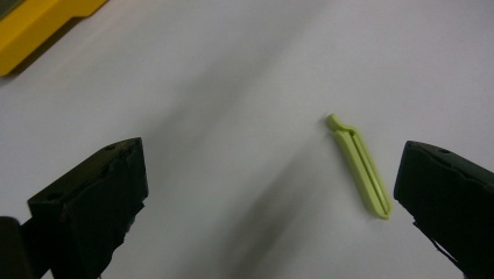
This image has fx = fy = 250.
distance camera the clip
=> Approximately 14.4 cm
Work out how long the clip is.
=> Approximately 6.1 cm
